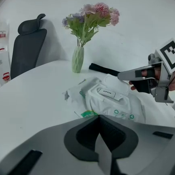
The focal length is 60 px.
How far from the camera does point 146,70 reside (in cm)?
9.7

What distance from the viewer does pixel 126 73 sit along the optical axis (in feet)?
0.459

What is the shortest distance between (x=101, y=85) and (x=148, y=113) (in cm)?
20.4

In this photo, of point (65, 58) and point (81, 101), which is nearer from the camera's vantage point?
point (81, 101)

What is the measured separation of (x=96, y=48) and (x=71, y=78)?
1.106ft

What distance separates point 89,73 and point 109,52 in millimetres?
260

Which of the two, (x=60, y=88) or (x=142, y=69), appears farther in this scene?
(x=60, y=88)

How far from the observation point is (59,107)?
140 mm

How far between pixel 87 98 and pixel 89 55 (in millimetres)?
448

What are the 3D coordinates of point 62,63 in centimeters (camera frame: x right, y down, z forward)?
(-19.1, -17.7, 43.0)

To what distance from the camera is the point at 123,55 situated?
407 millimetres

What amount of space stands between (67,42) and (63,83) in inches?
16.51

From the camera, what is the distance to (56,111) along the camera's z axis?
0.130 m

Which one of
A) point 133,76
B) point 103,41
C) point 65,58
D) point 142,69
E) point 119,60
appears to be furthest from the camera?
point 65,58

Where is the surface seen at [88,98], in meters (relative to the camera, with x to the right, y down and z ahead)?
(0.002, 0.022, 0.121)

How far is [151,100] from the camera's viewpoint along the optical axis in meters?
0.204

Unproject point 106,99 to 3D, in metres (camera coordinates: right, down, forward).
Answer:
(0.038, 0.025, 0.119)

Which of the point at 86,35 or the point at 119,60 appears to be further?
the point at 119,60

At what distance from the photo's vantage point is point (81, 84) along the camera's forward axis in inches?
6.02

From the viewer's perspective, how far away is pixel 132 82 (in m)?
0.165

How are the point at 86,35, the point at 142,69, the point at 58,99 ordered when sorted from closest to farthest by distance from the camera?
the point at 142,69 → the point at 58,99 → the point at 86,35

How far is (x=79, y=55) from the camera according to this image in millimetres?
259

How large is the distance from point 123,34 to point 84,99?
544mm
